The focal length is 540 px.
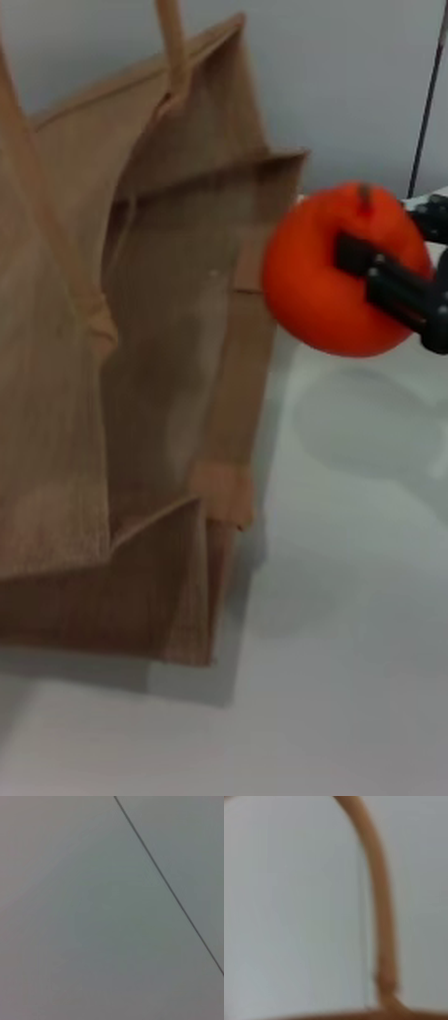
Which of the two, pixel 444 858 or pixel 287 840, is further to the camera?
pixel 287 840

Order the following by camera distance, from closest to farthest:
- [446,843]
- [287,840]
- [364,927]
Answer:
[446,843] < [364,927] < [287,840]

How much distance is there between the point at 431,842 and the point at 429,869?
0.081 ft

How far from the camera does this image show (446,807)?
476mm

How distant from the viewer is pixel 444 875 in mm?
481

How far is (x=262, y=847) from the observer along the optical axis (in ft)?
2.537

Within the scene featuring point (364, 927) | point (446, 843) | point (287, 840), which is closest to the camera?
point (446, 843)

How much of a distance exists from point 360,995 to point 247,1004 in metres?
0.312

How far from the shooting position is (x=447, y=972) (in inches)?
19.14

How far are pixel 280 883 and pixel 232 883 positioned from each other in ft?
0.515

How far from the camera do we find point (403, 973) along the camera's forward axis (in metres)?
0.542

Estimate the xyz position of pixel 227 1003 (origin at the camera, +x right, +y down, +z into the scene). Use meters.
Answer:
(-0.192, 0.169, 0.943)

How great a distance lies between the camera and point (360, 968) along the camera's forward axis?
0.614 metres

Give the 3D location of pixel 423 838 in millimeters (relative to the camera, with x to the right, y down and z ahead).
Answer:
(80, -63, 501)

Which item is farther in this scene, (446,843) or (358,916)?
(358,916)

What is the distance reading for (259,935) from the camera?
80.9 centimetres

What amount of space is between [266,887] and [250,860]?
61mm

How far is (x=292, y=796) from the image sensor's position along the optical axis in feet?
2.283

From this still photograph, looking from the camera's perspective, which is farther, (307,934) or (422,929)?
(307,934)

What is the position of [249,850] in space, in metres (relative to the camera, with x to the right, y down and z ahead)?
(-0.130, -0.087, 0.808)

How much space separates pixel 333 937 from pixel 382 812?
175mm

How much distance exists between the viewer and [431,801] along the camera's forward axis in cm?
49.0

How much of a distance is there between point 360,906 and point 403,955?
0.091 meters
